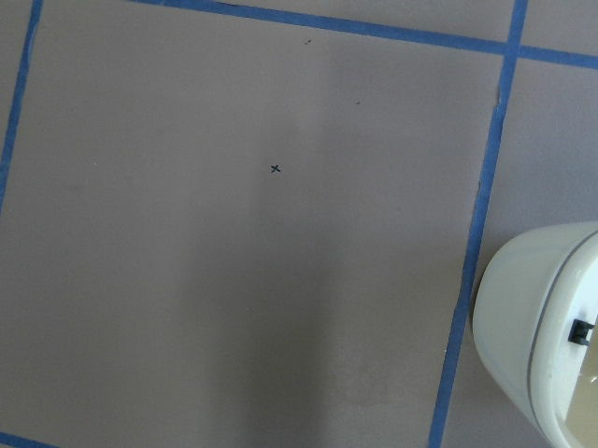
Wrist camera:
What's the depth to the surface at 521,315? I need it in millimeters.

around 235 millimeters

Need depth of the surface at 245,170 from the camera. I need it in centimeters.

around 36.1 centimeters

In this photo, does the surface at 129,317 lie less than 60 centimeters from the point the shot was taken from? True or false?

true

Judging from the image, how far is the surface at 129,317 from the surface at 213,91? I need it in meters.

around 0.205 meters

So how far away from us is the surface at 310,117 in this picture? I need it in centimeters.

around 35.6 centimeters

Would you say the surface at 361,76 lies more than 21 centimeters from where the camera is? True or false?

true

